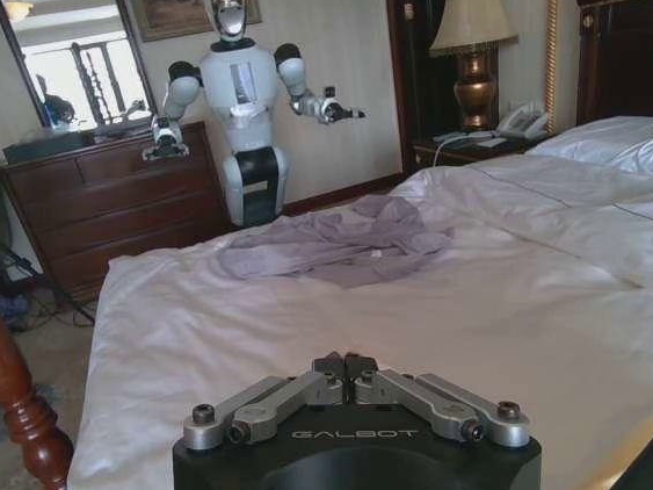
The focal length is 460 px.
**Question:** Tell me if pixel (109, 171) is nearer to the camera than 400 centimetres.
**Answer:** yes

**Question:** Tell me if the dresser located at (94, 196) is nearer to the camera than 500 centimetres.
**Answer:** yes

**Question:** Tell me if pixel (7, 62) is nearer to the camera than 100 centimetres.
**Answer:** no

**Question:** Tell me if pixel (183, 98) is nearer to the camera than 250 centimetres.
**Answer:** yes

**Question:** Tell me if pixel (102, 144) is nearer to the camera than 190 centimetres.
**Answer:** no

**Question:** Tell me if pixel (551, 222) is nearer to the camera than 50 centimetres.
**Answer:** no

